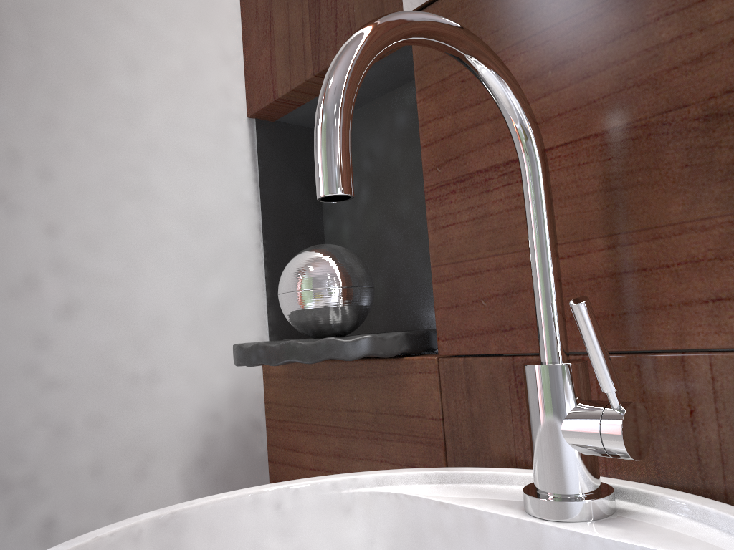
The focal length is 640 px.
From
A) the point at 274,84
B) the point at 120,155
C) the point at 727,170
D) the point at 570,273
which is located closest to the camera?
the point at 727,170

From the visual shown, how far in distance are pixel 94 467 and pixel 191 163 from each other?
1.20 feet

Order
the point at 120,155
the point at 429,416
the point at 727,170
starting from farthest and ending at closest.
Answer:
the point at 120,155 > the point at 429,416 > the point at 727,170

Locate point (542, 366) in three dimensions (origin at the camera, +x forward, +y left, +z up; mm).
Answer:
(404, -112, -58)

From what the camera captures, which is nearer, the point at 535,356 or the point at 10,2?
the point at 535,356

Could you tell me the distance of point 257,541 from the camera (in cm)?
48

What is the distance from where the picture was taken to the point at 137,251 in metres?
0.73

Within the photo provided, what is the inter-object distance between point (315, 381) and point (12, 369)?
1.01 feet

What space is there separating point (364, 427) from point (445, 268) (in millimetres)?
199

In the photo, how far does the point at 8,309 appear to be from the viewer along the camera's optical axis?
0.64 metres

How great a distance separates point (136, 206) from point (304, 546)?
1.42 feet

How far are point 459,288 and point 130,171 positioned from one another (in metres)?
0.42

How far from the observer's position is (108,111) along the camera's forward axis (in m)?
0.72

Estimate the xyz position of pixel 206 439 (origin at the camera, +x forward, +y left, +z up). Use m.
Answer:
(0.75, 0.19, -0.19)

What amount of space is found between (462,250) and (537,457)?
0.65ft

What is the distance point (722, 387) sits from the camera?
38 cm

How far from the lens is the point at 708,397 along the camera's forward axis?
0.39 metres

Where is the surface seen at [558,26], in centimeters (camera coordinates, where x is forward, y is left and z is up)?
(47, -14, 18)

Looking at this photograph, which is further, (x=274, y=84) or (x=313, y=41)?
(x=274, y=84)

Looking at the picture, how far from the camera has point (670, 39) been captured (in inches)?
16.1

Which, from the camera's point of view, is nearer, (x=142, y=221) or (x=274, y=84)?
(x=142, y=221)

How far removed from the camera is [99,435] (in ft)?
2.22

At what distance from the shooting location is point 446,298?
0.56 metres
